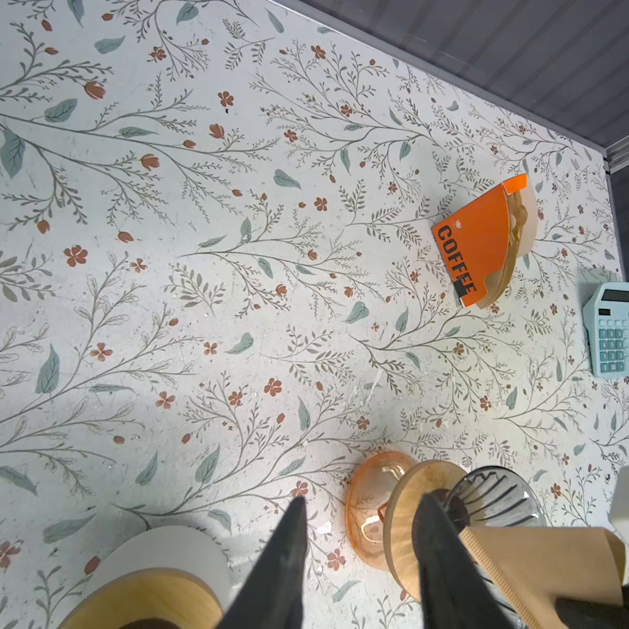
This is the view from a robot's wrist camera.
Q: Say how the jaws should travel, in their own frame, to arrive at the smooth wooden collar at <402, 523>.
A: 0.034 m to the right, 0.174 m down and 0.119 m forward
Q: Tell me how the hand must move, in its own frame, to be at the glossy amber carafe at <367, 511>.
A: 0.008 m to the right, 0.231 m down and 0.169 m forward
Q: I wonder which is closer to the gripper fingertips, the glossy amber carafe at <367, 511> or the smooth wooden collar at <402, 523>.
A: the smooth wooden collar
